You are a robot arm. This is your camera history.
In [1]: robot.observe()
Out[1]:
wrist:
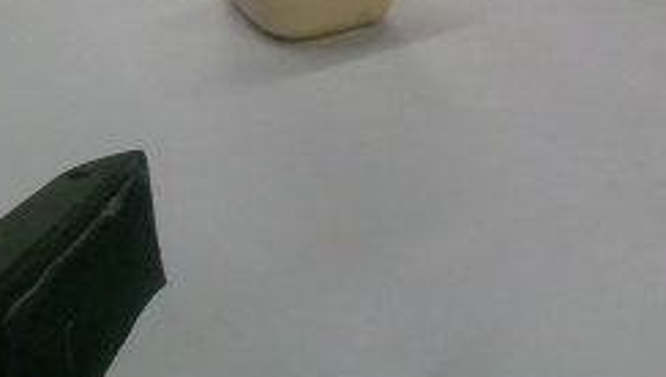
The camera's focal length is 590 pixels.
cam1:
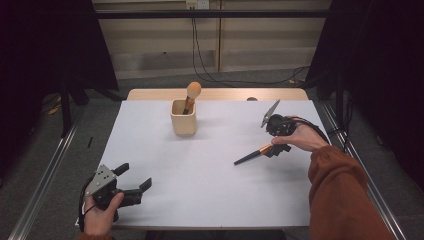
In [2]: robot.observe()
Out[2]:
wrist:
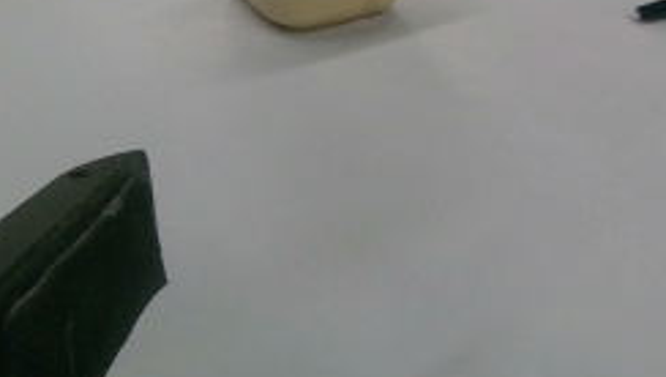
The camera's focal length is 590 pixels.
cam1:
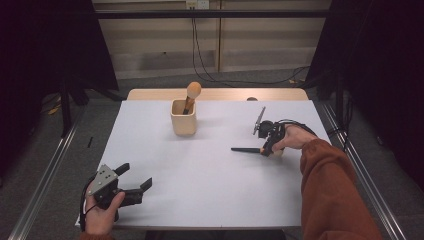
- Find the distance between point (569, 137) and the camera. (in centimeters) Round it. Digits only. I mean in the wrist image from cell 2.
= 25
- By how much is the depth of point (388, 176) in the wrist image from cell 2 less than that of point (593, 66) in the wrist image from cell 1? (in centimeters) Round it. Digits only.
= 8
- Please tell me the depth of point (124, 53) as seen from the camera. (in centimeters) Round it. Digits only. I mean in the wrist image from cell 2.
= 28
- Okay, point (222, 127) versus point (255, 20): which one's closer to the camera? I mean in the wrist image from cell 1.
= point (222, 127)
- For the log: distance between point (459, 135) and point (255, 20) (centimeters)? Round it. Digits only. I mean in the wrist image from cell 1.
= 13
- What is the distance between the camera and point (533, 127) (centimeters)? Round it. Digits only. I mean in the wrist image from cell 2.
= 25
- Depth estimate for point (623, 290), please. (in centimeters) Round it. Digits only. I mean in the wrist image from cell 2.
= 19
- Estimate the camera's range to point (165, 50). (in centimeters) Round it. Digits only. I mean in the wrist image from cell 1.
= 30
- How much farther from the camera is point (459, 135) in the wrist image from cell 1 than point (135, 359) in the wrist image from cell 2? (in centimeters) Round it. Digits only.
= 9
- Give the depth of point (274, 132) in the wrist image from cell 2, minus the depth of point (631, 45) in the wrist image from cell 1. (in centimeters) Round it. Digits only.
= -9
